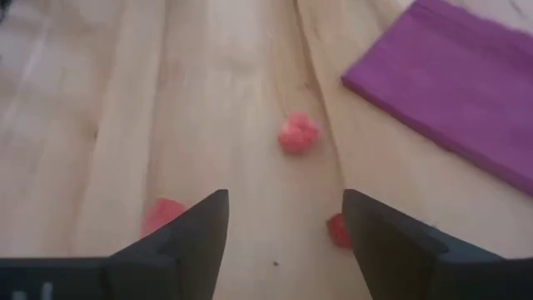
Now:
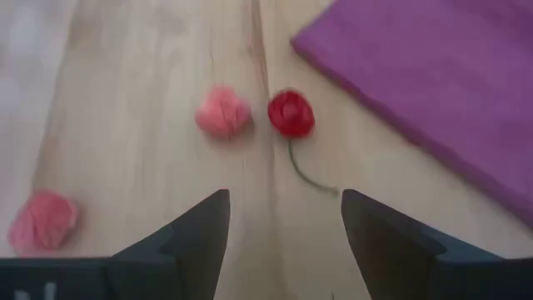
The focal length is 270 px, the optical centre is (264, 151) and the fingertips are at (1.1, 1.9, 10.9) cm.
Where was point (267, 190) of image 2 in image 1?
[335, 194]
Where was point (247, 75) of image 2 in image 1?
[310, 105]
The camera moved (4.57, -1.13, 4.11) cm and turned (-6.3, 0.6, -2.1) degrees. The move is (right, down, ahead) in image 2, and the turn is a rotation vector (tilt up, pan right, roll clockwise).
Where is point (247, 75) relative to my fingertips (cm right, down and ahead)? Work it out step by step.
In image 1: (310, 105)
Lens distortion: small
Corrected for the turn = (310, 105) rotated by (6.3, -0.6, 2.1) degrees = (310, 76)
Disparity in x = 310 − 247 = 63 px
Pixels from centre = 310 − 264 = 46 px
Depth = (focal length × move right − pixels from centre × move ahead) ÷ disparity = (270 × 4.57 − 46 × 4.11) ÷ 63 = (1233.9 − 189.06) ÷ 63 = 1044.84 ÷ 63 = 16.6 cm
Right of the camera = (x − centre x) × depth ÷ focal length = (247 − 264) × 16.6 ÷ 270 = -1.0 cm
Down from the camera = (y − centre y) × depth ÷ focal length = (75 − 151) × 16.6 ÷ 270 = -4.7 cm
From the fingertips = (right, down, depth) − fingertips = (-1.0, -4.7, 16.6) − (1.1, 1.9, 10.9) = (-2.1, -6.6, 5.7) cm
Between the fingers? no
